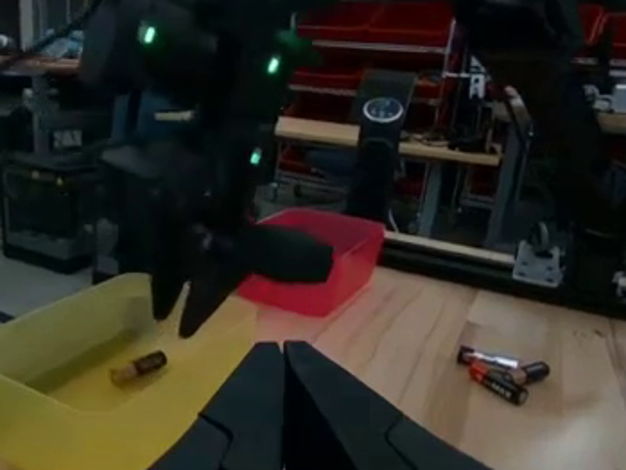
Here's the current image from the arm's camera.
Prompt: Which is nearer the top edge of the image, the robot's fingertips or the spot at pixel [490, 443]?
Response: The robot's fingertips.

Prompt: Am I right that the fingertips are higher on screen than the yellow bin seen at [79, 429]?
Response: Yes.

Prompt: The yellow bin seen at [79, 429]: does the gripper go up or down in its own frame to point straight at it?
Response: Down.

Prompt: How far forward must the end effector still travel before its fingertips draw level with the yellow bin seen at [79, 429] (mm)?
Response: 168 millimeters.

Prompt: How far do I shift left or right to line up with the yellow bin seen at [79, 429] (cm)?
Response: 9.2 centimeters left.

